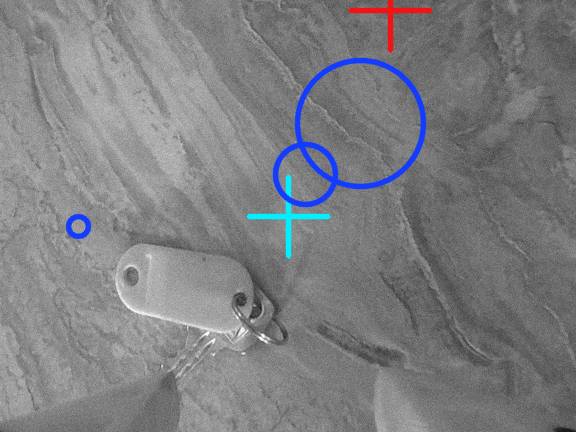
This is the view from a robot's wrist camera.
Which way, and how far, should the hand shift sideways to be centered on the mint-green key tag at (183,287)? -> 2.8 cm left.
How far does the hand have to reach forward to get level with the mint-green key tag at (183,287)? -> 3.1 cm.
